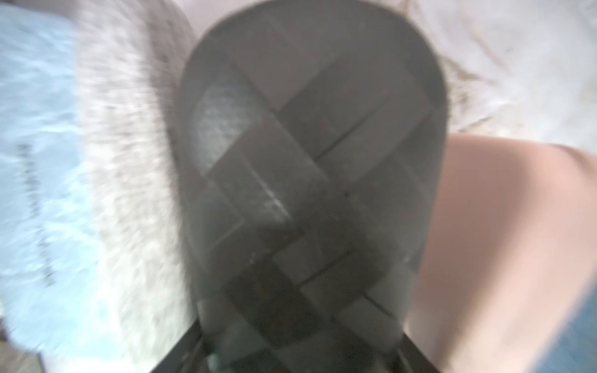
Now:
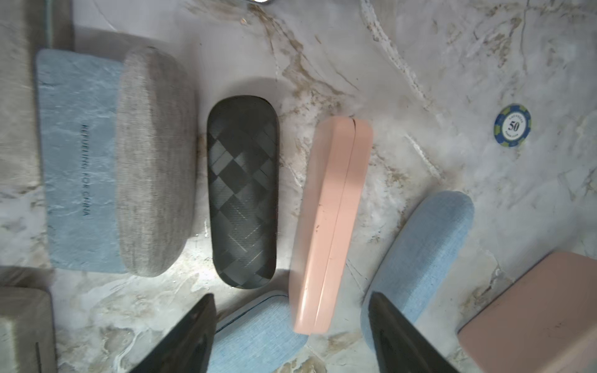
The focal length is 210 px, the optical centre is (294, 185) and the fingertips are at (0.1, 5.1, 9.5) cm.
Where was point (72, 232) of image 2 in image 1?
[34, 306]
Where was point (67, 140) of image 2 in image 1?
[2, 170]
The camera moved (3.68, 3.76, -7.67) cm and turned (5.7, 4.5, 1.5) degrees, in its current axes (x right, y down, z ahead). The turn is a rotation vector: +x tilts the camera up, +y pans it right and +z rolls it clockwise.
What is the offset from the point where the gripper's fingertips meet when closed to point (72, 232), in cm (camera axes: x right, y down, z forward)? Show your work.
In image 1: (34, 306)
Lens distortion: small
Corrected for the turn = (34, 306) rotated by (-5.7, -4.5, -1.5) degrees = (-31, 361)
Disparity in y = 361 - 232 = 129 px
Pixels from centre = 361 - 185 = 176 px
Depth = (focal length × move down - pixels from centre × move ahead) / disparity = (210 × 3.76 - 176 × (-7.67)) / 129 = (789.6 - (-1349.92)) / 129 = 2139.52 / 129 = 16.6 cm
Right of the camera ≈ -17.5 cm
Down from the camera ≈ 3.4 cm
Offset = (right, down, depth) - fingertips = (-17.5, 3.4, 16.6) - (0.1, 5.1, 9.5) = (-17.6, -1.7, 7.1) cm
Is that point where the fingertips would close? no
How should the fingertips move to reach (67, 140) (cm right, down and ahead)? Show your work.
In image 1: (2, 170)
Lens distortion: small
Corrected for the turn = (2, 170) rotated by (-5.7, -4.5, -1.5) degrees = (-52, 199)
Disparity in x = -52 - 67 = -119 px
Pixels from centre = -52 - 294 = -346 px
Depth = (focal length × move right - pixels from centre × move ahead) / disparity = (210 × 3.68 - (-346) × (-7.67)) / (-119) = (772.8 - 2653.82) / (-119) = -1881.02 / (-119) = 15.8 cm
Right of the camera ≈ -17.1 cm
Down from the camera ≈ -3.2 cm
Offset = (right, down, depth) - fingertips = (-17.1, -3.2, 15.8) - (0.1, 5.1, 9.5) = (-17.2, -8.3, 6.3) cm
Is that point where the fingertips would close? no
